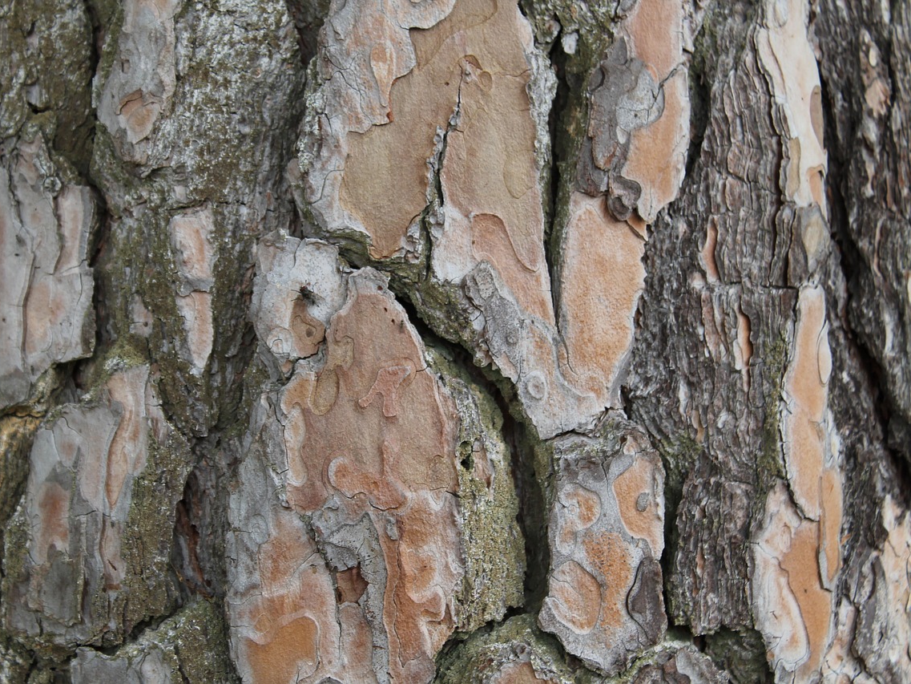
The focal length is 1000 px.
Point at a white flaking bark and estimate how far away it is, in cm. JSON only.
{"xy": [22, 275], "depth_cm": 29.0}
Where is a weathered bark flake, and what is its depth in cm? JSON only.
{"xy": [606, 548], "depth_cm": 27.7}
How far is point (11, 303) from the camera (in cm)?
29.1
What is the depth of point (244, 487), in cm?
27.7
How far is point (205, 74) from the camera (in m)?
0.283
